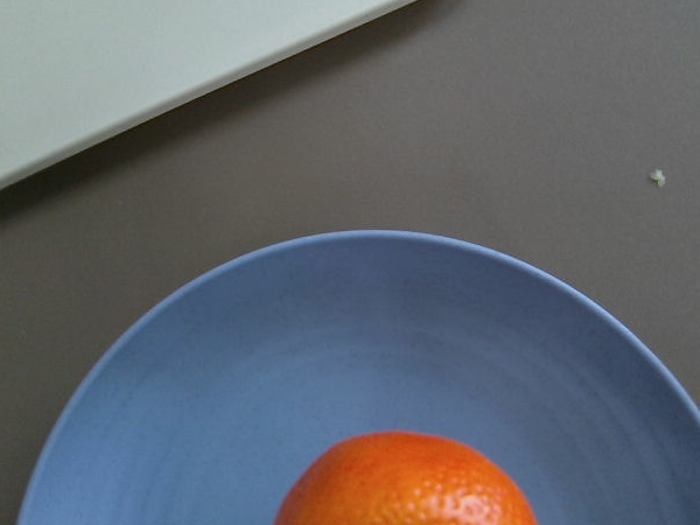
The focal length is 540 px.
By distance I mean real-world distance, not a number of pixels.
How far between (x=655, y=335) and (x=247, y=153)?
166mm

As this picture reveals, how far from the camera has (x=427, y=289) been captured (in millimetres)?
185

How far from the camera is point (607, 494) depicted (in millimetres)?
174

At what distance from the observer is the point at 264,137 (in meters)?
0.22

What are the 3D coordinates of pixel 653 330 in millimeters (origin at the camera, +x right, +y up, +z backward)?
(108, -24, -191)

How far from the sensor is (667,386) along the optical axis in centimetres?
16.3

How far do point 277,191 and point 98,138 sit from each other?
75 mm

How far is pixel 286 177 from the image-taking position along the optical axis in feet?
0.70

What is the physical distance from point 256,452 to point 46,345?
0.09 meters

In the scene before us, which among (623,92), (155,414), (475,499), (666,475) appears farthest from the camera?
(623,92)

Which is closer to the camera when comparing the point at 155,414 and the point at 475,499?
the point at 475,499

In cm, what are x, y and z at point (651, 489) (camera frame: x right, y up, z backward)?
(9.5, -7.1, -16.7)

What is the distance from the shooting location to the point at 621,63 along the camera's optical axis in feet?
0.69

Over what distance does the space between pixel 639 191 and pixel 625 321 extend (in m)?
0.05

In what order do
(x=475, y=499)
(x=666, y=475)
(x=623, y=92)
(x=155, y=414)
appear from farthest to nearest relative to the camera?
(x=623, y=92)
(x=155, y=414)
(x=666, y=475)
(x=475, y=499)

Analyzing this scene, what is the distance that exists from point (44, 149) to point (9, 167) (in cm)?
1.5

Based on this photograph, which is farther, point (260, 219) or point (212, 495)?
point (260, 219)

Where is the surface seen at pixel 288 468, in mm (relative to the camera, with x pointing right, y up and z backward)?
(-22, -73, -191)

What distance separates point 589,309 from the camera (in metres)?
0.17

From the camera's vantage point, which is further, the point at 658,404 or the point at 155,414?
the point at 155,414

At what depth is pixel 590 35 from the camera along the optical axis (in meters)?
0.21

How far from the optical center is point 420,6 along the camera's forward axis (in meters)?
0.22

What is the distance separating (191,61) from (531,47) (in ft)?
0.45
